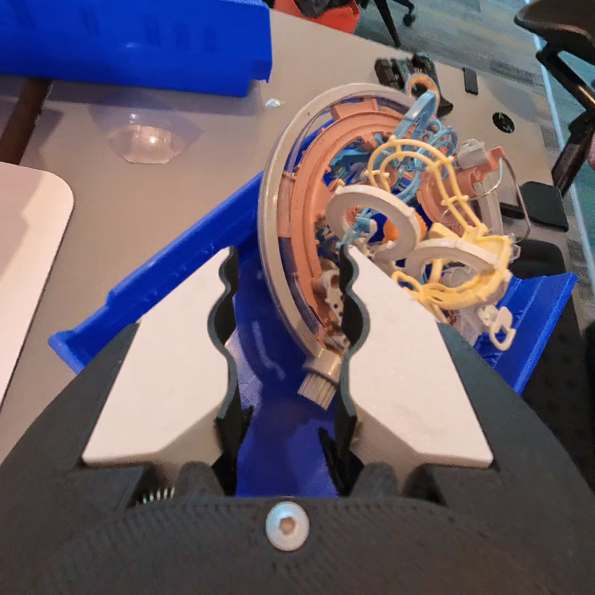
What depth would a depth sensor at the camera report for the low blue plastic bin @ (x=163, y=270)?
about 197 millimeters
Give me the range from the camera to the surface at (x=13, y=211).
about 264 millimeters
From where this photo was taken, how far away is the surface at (x=43, y=320)?
about 252 millimeters
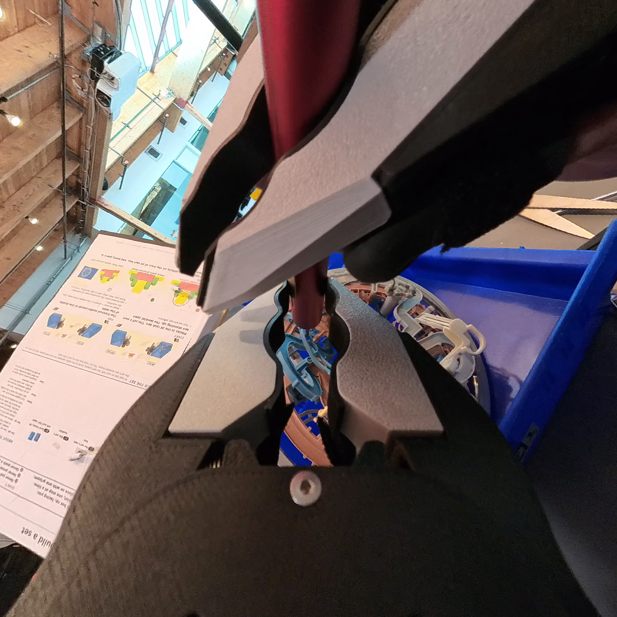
What depth would a depth sensor at the camera report for the dark red metal cylinder @ (x=300, y=83)?
about 54 millimeters
Give me the range from the camera to the surface at (x=187, y=66).
about 4634 millimeters
From where this photo was taken, how far away is the surface at (x=76, y=294)?
about 442 millimeters
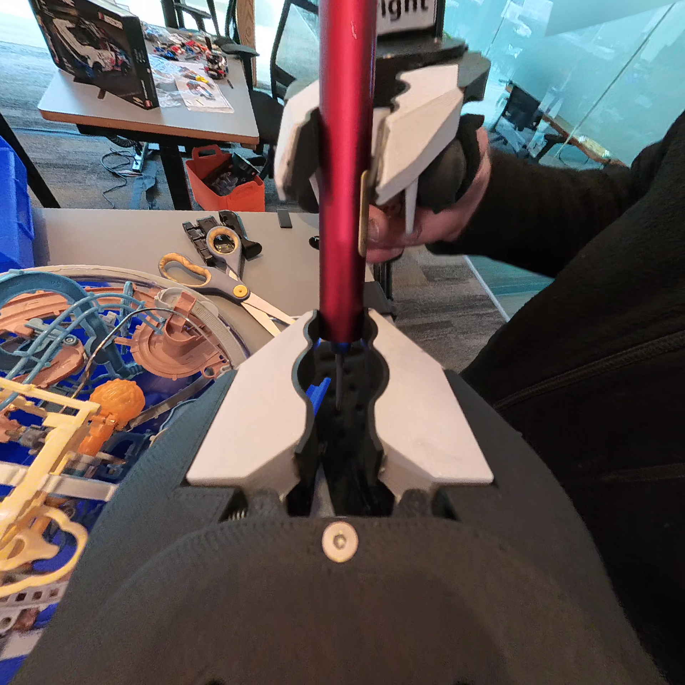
What depth would a depth sensor at the camera report for the orange tote @ (x=226, y=181)?
about 1784 millimeters
Give me the range from the camera to the red screwdriver @ (x=343, y=185).
about 109 millimeters
From where this photo was taken, how far away is the surface at (x=567, y=461)?
about 204 millimeters
